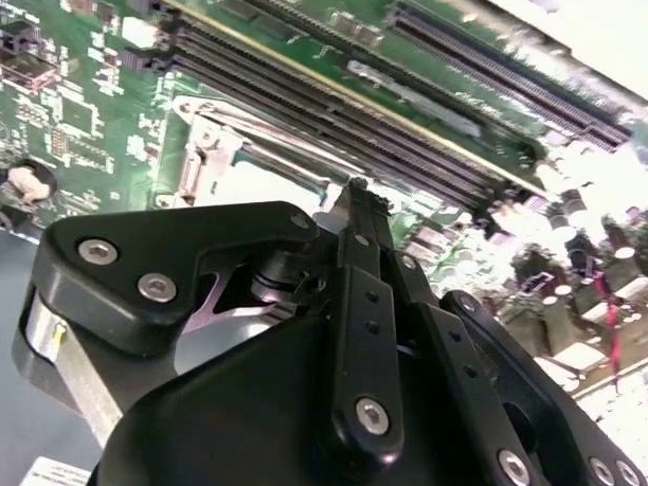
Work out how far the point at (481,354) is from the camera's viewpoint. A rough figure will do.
It's roughly 11 centimeters from the lens.

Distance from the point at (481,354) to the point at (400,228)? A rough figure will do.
Best guess: 9 centimeters.

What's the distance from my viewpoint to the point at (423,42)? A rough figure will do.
Close to 13 centimeters.

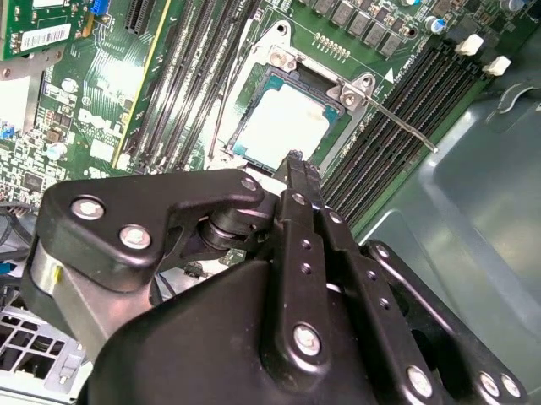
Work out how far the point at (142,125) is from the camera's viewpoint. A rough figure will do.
It's roughly 20 centimeters from the lens.

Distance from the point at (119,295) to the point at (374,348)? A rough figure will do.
Best guess: 5 centimeters.

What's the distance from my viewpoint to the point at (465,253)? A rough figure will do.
Close to 16 centimeters.

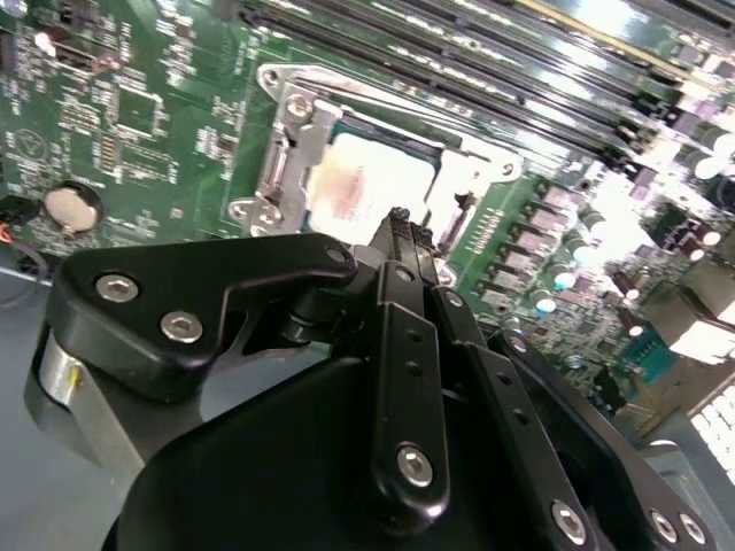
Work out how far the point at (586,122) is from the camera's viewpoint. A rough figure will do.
It's roughly 16 centimeters from the lens.

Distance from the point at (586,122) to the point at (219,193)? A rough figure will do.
Best guess: 14 centimeters.

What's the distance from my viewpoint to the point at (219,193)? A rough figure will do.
Close to 19 centimeters.

